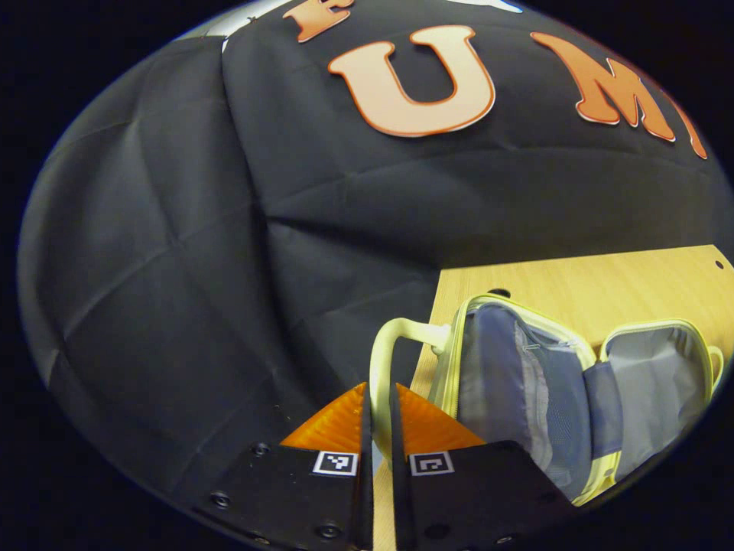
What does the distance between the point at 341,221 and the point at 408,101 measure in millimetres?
399

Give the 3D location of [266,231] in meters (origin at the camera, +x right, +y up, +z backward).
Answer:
(-0.270, 0.134, -0.608)

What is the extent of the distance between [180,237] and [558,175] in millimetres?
841

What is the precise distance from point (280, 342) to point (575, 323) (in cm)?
63.7

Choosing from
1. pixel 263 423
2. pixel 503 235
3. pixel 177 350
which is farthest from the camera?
pixel 503 235

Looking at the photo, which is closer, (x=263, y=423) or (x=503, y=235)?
(x=263, y=423)

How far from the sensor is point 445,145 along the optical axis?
17.28 inches

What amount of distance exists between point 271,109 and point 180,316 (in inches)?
23.64

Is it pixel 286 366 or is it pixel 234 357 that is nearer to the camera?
pixel 234 357

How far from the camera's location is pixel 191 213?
1.391 feet

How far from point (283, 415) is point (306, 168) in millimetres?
724

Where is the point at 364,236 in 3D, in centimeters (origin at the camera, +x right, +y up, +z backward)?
(-0.8, 12.3, -67.6)

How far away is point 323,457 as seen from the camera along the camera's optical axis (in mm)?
62

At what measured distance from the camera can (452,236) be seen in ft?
1.97

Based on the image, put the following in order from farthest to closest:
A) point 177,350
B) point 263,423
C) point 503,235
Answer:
point 503,235 > point 263,423 > point 177,350

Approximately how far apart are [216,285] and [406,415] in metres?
0.51

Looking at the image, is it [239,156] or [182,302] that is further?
[239,156]

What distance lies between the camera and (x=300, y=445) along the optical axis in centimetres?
7.1

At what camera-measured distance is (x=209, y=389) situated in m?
0.38

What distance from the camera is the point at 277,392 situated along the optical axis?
51.6cm

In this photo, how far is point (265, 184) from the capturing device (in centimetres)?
62.8

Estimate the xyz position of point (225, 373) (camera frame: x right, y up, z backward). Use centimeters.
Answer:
(-30.7, -23.4, -42.5)

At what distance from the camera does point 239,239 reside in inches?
20.81
